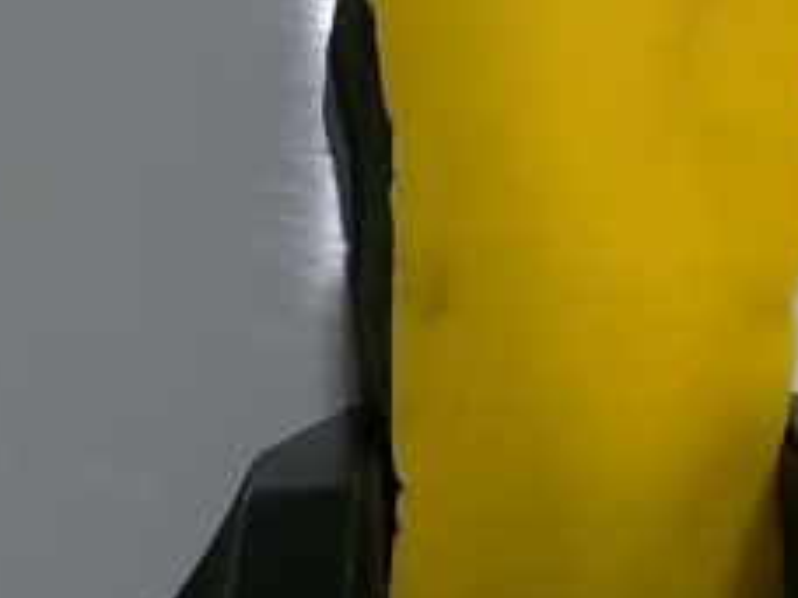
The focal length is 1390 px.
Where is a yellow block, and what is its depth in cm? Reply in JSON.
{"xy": [607, 43], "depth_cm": 9.1}
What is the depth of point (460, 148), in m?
0.09
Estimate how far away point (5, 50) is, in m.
0.11
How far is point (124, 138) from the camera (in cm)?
11.2
